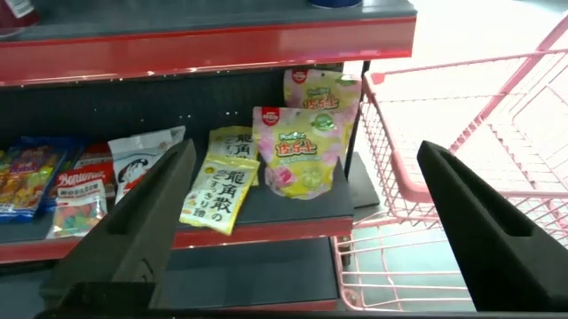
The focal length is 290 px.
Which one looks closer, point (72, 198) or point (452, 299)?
point (72, 198)

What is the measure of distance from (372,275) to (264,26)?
2.968 feet

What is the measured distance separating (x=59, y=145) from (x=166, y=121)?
0.867 feet

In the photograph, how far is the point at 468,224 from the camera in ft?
0.296

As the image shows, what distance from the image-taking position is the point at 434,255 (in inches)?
40.67

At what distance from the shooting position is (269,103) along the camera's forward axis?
725 mm

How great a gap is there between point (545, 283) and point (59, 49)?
0.374 m

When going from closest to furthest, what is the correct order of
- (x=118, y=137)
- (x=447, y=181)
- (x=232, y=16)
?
(x=447, y=181)
(x=232, y=16)
(x=118, y=137)

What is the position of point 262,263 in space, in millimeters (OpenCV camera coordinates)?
(-64, 337, 947)

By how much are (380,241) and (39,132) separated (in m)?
1.102

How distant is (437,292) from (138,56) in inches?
42.64

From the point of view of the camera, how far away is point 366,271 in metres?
0.974

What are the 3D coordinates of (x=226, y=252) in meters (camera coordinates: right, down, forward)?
(-0.184, 0.306, 0.968)

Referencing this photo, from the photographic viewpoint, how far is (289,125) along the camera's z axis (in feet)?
1.790

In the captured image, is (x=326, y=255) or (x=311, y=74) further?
(x=326, y=255)

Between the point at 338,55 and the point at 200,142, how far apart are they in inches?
21.05

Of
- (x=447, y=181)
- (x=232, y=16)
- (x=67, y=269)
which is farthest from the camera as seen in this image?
(x=232, y=16)

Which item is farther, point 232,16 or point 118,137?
point 118,137

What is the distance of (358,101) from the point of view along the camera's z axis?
643 mm

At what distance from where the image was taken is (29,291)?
91.2 cm

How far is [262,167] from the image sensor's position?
692mm

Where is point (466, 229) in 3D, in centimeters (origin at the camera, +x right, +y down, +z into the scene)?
(5.8, 2.2, 9.1)

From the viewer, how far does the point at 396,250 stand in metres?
1.038
